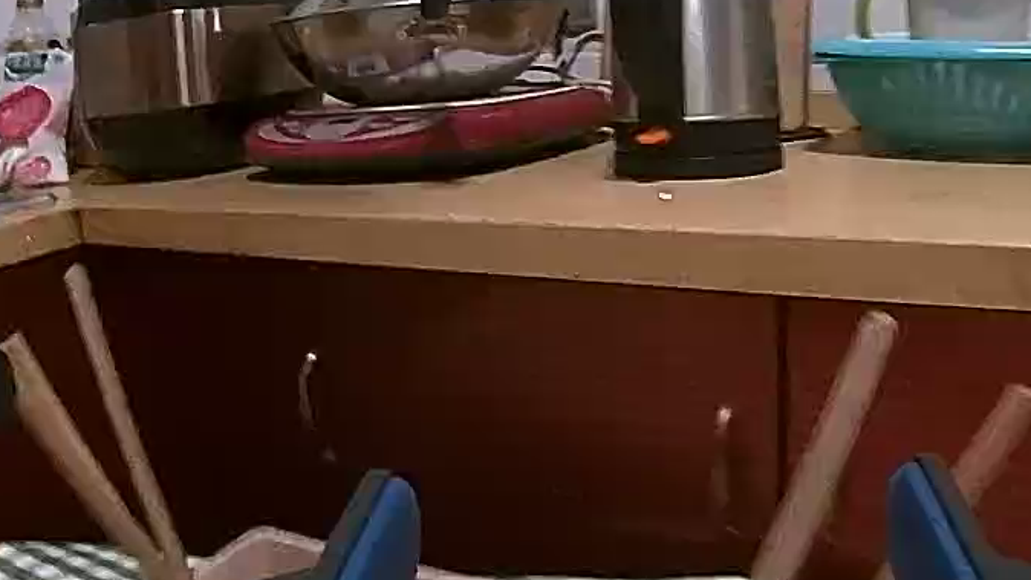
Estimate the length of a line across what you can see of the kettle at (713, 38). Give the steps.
Actual span ≈ 13.7 cm
Endpoints: (612, 42), (773, 36)
Apparent span = √((773 - 612)² + (42 - 36)²) = 161 px
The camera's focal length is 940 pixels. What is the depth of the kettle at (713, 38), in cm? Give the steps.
Distance = focal length × actual span / apparent span = 940 × 13.7 / 161 = 80.0 cm
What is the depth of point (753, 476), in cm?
62.5
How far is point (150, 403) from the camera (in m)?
0.872
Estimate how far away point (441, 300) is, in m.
0.689
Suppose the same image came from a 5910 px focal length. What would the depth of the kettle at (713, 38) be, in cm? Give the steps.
Distance = focal length × actual span / apparent span = 5910 × 13.7 / 161 = 502.9 cm
